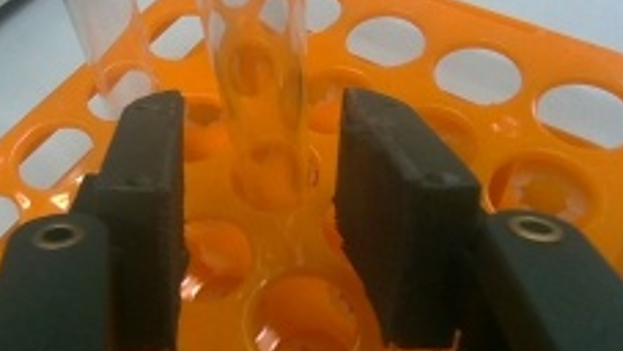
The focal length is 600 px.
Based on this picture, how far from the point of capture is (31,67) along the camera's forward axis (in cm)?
21.2

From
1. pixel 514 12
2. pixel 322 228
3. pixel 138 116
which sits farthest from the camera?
pixel 514 12

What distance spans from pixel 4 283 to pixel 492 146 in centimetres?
9.5

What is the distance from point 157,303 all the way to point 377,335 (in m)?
0.043

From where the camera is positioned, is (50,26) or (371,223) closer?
(371,223)

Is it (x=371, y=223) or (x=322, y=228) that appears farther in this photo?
(x=322, y=228)

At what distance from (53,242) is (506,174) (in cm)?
8.7

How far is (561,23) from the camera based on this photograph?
8.24 inches

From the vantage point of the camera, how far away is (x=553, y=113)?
189 millimetres

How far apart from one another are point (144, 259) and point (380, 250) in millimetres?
32

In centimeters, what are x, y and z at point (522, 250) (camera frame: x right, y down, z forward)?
(2.3, 0.8, 7.1)

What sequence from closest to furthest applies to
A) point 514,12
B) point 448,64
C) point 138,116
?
point 138,116 < point 448,64 < point 514,12

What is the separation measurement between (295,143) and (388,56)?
61mm

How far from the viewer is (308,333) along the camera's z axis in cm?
10.7

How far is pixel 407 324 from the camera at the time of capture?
81 millimetres

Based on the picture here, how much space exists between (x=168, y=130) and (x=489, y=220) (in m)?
0.045

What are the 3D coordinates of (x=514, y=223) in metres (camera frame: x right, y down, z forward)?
(0.024, 0.006, 0.075)

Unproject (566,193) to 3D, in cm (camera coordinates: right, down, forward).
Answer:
(4.7, 0.3, 12.0)

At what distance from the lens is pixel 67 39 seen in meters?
0.219

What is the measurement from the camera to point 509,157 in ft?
0.402

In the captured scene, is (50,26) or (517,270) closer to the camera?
(517,270)

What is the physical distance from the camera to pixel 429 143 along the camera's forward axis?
0.083 metres

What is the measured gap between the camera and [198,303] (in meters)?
0.107
